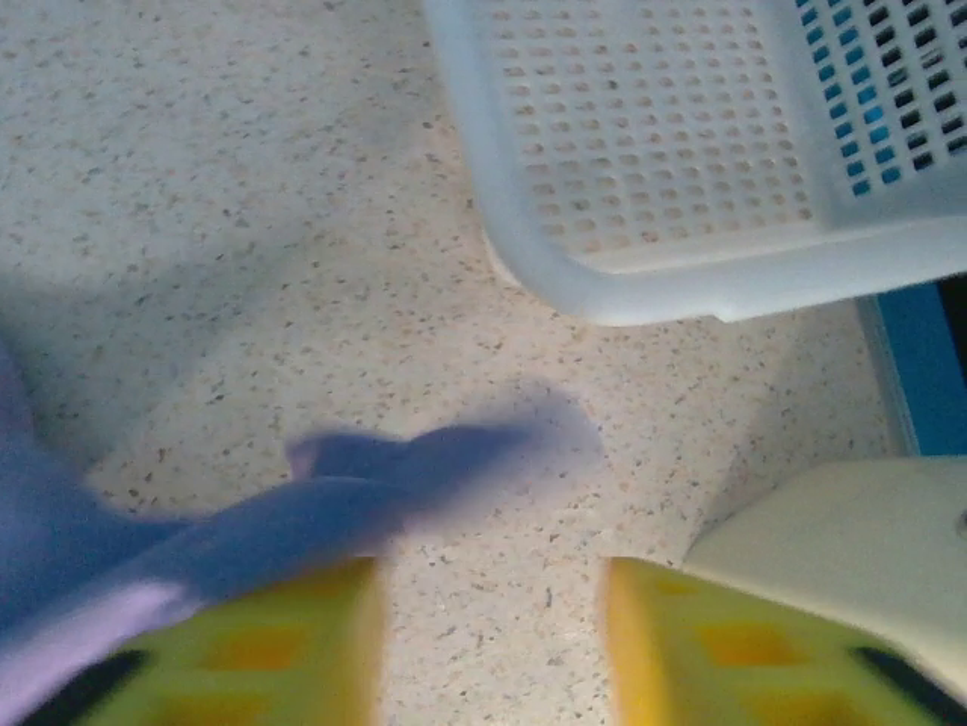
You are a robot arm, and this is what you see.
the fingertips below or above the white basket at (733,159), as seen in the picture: below
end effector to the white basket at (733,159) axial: 24 cm
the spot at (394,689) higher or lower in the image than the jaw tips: lower
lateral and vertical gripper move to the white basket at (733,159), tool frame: 12 cm right; 4 cm up
